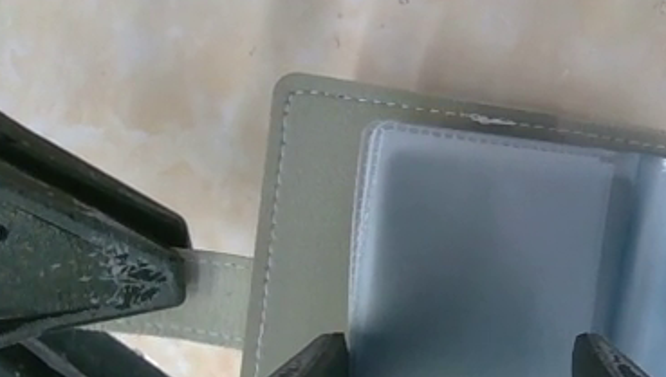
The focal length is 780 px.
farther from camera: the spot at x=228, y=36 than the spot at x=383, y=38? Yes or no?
yes
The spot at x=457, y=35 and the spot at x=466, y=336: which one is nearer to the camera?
the spot at x=466, y=336
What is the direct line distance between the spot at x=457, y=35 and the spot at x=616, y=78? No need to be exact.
approximately 4 centimeters
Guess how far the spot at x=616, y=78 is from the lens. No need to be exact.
approximately 16 centimeters
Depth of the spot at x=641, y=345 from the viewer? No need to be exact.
approximately 15 centimeters
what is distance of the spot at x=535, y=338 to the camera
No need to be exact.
approximately 15 centimeters
